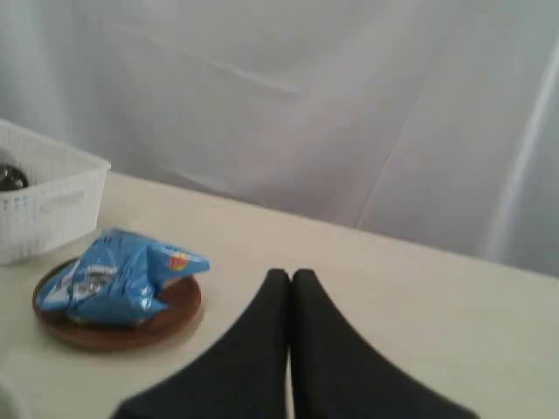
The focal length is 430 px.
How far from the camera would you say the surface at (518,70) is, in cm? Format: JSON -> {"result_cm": 72.6}
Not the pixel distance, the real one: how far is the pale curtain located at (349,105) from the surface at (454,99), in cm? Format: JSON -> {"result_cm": 18.1}
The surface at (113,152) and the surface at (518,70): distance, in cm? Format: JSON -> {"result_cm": 79.8}
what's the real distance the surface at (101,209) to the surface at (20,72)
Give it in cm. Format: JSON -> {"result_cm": 44.5}
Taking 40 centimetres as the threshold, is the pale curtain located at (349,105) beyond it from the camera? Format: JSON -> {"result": true}
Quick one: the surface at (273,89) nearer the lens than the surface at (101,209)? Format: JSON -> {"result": false}
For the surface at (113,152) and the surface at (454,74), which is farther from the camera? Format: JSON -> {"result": "surface at (113,152)"}
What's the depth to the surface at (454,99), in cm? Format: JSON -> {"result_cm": 76.0}
